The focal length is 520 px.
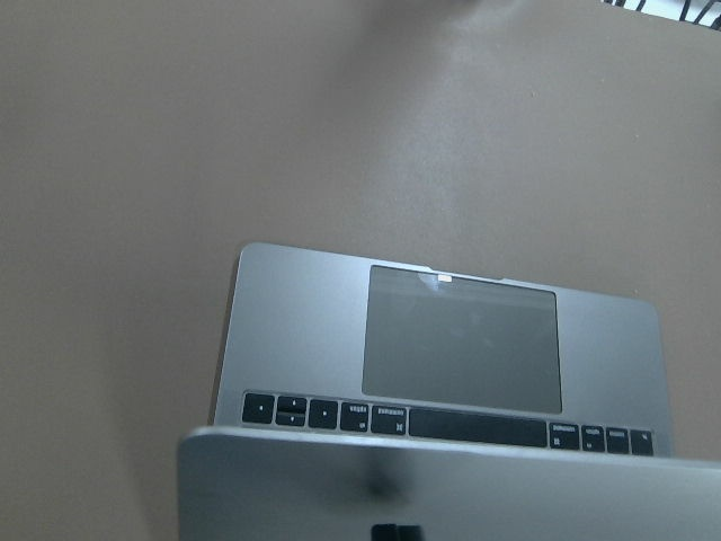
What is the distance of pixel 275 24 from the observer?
0.405 metres

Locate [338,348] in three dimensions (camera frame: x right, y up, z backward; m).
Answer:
(-0.014, -0.047, -0.330)

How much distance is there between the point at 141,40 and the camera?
0.374 m

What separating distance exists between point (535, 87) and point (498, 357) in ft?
0.792

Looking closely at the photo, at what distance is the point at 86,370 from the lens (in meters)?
0.301

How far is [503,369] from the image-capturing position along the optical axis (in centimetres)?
35.0

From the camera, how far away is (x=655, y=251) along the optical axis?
1.380ft

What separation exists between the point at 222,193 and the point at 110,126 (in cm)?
8.6

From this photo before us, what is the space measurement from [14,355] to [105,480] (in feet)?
0.288

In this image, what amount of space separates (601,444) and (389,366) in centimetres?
15.3

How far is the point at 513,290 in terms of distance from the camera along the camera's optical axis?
1.219 feet

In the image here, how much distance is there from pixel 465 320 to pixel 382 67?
21.2 cm

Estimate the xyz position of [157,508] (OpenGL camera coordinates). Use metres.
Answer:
(-0.112, -0.130, -0.288)

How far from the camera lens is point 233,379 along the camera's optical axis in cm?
31.0

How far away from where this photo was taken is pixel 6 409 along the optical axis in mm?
286

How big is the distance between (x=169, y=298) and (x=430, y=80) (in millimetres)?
263

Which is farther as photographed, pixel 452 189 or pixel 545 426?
pixel 452 189

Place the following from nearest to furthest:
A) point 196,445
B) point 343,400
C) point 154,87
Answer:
1. point 196,445
2. point 343,400
3. point 154,87

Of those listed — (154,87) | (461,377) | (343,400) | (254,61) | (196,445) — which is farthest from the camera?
(254,61)

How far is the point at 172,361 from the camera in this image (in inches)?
12.34

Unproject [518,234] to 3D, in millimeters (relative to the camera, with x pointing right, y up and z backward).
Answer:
(119, 29, -396)

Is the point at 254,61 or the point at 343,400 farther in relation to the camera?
the point at 254,61

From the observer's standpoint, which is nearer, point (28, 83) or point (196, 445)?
point (196, 445)
